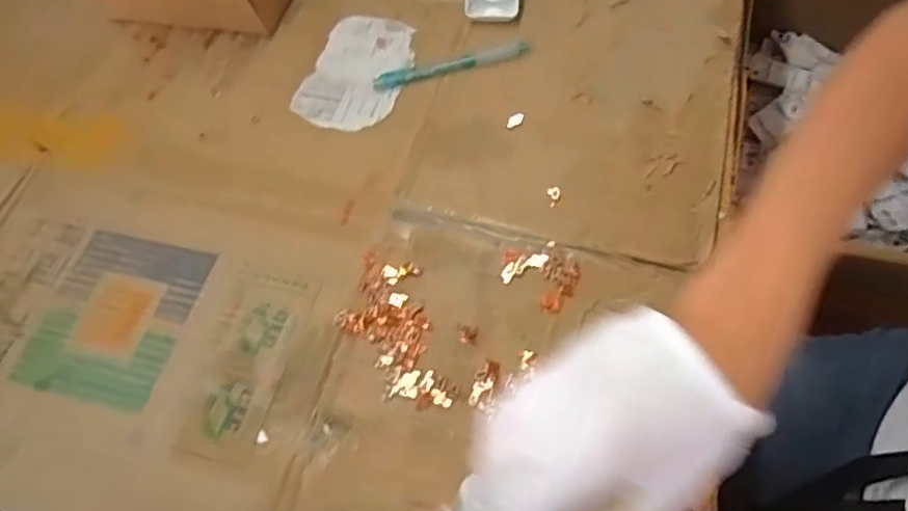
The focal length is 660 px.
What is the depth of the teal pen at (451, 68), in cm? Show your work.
Edge pixels: (373, 85), (529, 46)
Actual span across the view ≈ 13.5 cm
Span in pixels = √((529 − 373)² + (85 − 46)²) = 161 px
Distance from the camera = focal length × actual span / span in pixels = 660 × 13.5 / 161 = 55.3 cm
